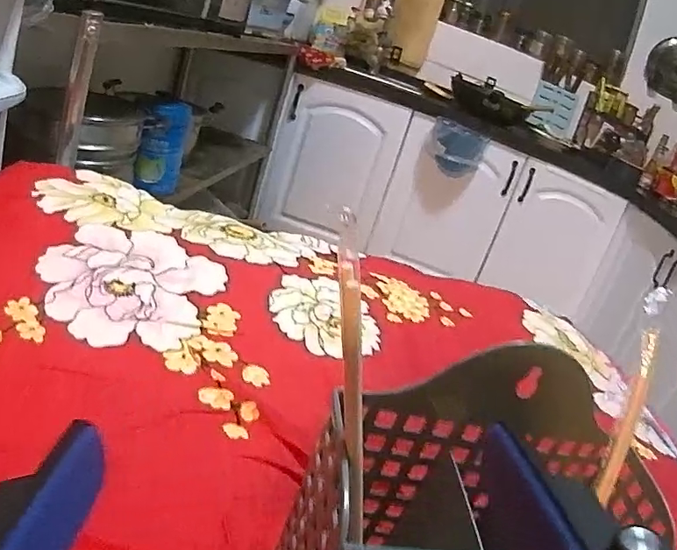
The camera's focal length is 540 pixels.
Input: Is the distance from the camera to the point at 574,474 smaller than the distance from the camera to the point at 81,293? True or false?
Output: true
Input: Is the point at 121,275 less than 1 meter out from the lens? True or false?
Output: true
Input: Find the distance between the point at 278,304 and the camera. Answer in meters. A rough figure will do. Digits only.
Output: 0.48
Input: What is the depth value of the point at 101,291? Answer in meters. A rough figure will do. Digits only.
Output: 0.41
